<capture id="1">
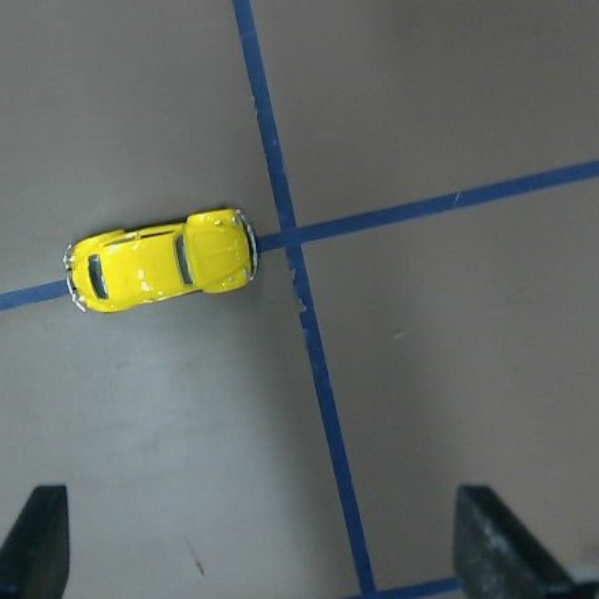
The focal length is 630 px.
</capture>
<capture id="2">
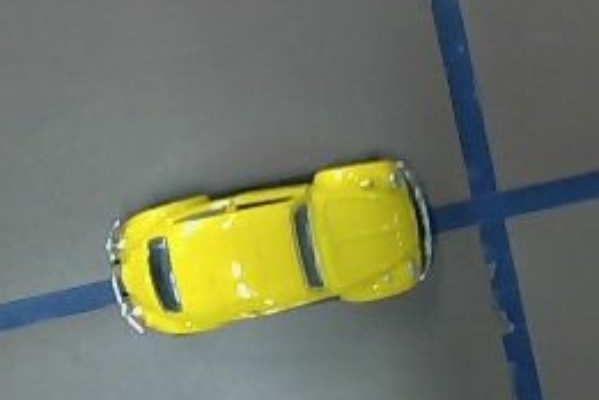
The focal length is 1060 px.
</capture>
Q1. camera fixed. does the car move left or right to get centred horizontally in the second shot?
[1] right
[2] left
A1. [1] right

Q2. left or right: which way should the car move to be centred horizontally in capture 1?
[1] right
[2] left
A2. [1] right

